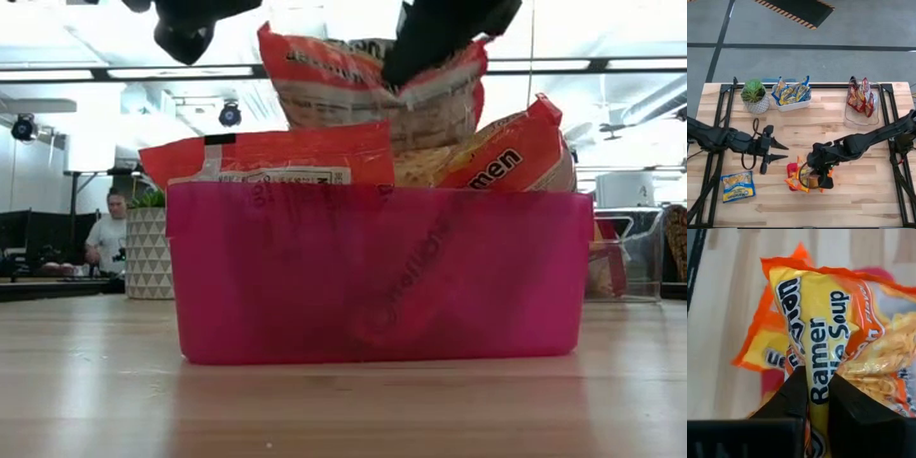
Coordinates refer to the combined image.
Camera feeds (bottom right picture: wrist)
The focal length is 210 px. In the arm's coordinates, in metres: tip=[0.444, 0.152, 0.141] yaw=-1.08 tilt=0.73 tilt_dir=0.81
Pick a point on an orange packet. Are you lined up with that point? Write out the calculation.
Orange packet: pixel (850, 350)
Where the gripper would land if lowered vertically: (817, 377)
Offset right in the picture ≈ 0.017 m
Offset up in the picture ≈ 0.011 m
Picture right, in the arm's axes = (cos(yaw), sin(yaw)) = (cos(-1.08), sin(-1.08)) = (0.471, -0.882)
Picture up, in the arm's axes = (-sin(yaw), cos(yaw)) = (0.882, 0.471)
Move = offset right · picture right + offset up · picture up = 0.017 · (0.471, -0.882) + 0.011 · (0.882, 0.471) = (0.018, -0.010) m
New position = tip + move = (0.444, 0.152) + (0.018, -0.010) = (0.462, 0.142) m
Distance to move = √(0.018² + (-0.010)²) = 0.021 m
Lined up (within 0.02 m)? 0.021 ≥ 0.02, so no
